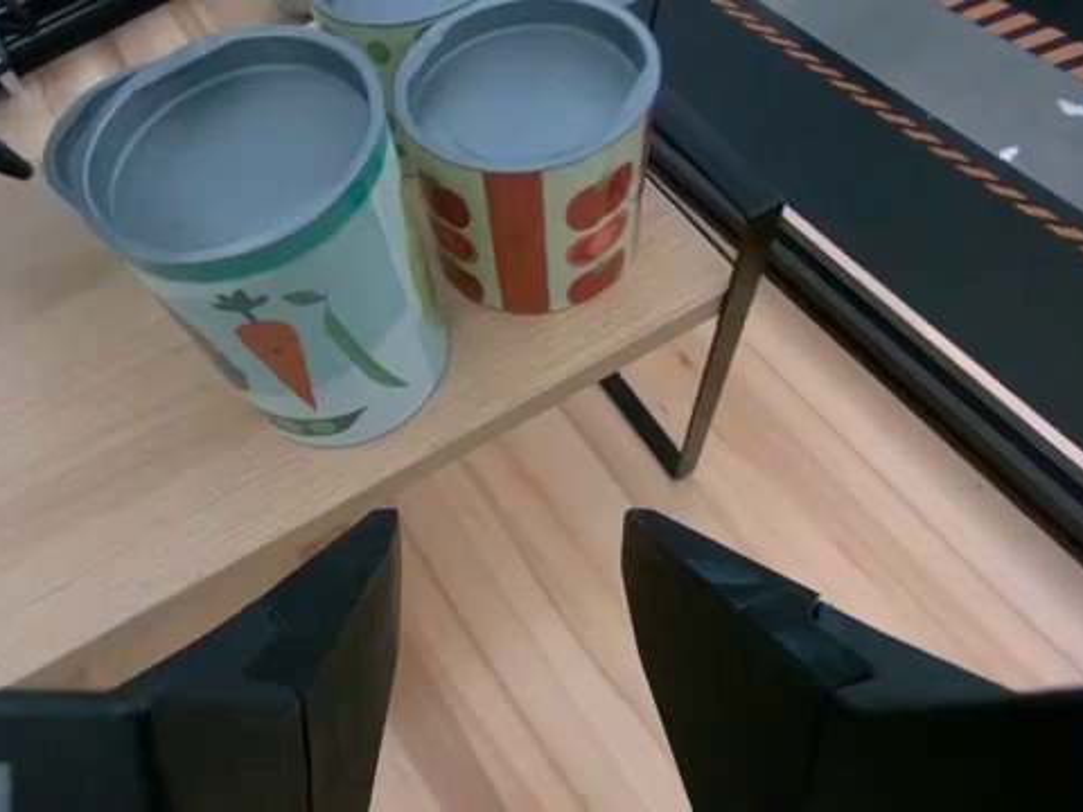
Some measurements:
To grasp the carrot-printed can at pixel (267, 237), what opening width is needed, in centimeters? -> About 5.7 centimeters
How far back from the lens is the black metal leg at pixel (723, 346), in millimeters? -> About 239 millimeters
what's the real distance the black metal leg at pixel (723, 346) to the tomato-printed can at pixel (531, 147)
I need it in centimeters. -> About 10.1 centimeters
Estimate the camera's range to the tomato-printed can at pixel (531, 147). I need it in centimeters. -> About 17.9 centimeters
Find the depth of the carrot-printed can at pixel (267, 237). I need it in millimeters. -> About 132 millimeters
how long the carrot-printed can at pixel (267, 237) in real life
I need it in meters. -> About 0.102 meters
